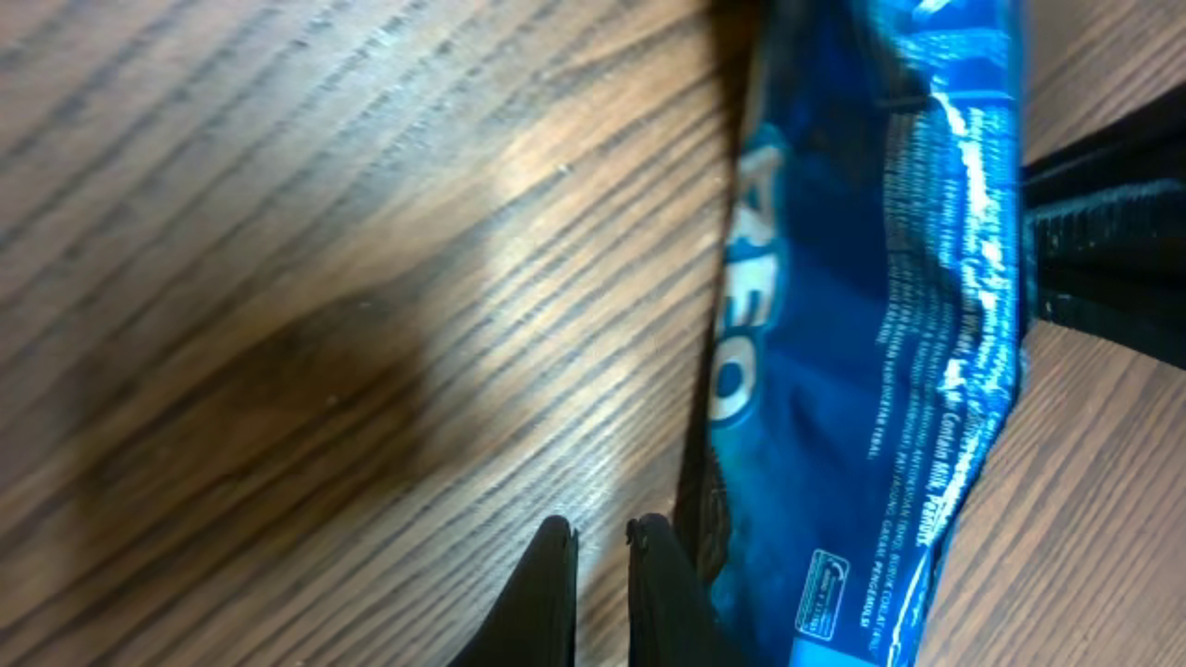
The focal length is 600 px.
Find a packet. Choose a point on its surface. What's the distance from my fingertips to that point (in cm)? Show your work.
Where the fingertips would meet: at (589, 548), depth ≈ 9.5 cm
Packet: at (866, 358), depth ≈ 9.9 cm
Forward = object depth - fingertip depth = 9.9 - 9.5 = 0.4 cm
Right of the fingertips ≈ 4.6 cm
Down from the fingertips ≈ -3.0 cm
Distance = sqrt(forward^2 + right^2 + down^2) = sqrt(0.4^2 + 4.6^2 + (-3.0)^2) = 5.5 cm
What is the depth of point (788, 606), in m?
0.10
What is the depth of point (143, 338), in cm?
9.2
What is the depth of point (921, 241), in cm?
9.1
